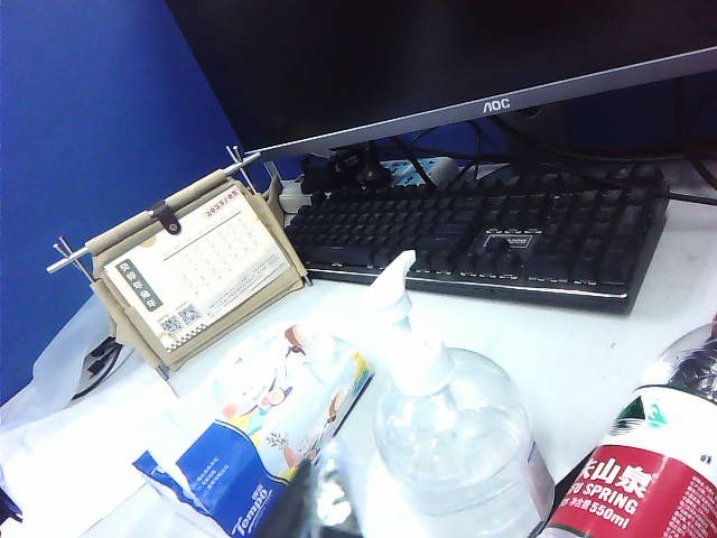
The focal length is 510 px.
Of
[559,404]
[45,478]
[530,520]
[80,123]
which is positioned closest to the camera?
[530,520]

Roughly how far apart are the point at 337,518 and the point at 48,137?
73.0 cm

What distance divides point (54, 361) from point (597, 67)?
64.7 centimetres

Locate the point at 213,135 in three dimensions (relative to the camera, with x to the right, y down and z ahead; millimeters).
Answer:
(-245, -214, 827)

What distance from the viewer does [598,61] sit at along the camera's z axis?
1.254ft

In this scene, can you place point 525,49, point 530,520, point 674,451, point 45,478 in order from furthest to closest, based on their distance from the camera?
point 45,478 > point 525,49 > point 530,520 > point 674,451

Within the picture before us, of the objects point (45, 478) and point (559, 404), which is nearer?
point (559, 404)

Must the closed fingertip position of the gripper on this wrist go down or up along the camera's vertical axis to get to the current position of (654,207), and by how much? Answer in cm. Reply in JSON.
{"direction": "up", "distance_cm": 8.3}

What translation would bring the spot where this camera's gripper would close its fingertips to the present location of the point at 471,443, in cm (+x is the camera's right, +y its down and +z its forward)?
(5.9, 4.5, 14.4)

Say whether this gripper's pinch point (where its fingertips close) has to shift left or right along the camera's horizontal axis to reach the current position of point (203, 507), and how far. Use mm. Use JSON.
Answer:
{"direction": "left", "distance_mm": 90}

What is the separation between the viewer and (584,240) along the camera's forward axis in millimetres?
398

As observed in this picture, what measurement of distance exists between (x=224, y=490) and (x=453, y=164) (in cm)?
47.0

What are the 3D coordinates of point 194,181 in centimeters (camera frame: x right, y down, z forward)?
(-27.0, -13.7, 80.8)

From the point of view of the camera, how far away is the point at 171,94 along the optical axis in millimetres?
771

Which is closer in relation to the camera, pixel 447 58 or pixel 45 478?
pixel 447 58

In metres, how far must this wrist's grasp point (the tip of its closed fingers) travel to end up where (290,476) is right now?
0.279

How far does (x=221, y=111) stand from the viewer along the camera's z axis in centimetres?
83.1

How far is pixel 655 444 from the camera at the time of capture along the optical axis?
229mm

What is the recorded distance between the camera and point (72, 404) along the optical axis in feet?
1.894

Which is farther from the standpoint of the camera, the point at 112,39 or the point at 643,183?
the point at 112,39

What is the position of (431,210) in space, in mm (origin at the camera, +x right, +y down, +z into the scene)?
(69, -59, 528)

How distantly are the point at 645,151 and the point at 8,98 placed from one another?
2.394ft

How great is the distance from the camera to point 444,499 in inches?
9.66

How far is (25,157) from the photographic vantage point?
636mm

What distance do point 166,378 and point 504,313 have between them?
358mm

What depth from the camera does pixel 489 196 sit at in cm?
50.1

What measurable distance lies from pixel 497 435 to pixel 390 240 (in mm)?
302
